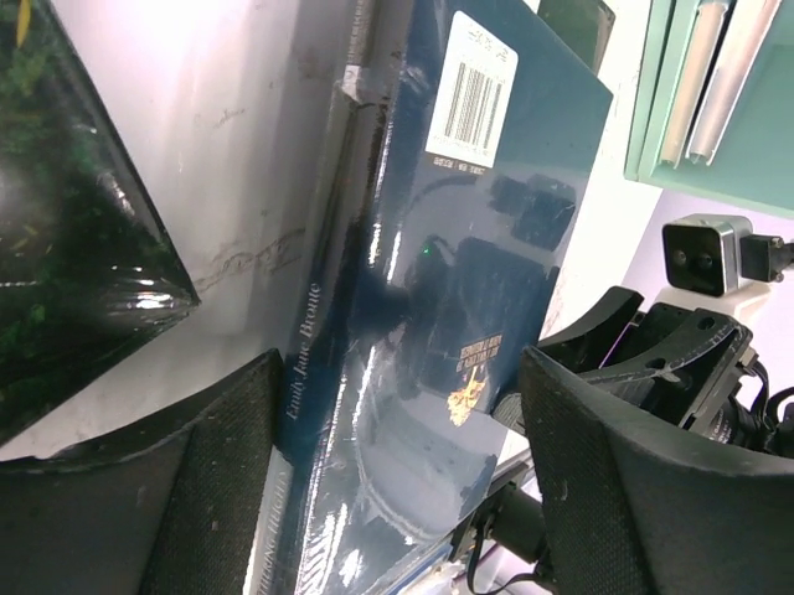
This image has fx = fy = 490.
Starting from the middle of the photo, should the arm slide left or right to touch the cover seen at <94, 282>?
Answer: left
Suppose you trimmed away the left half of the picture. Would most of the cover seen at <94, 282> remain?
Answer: no
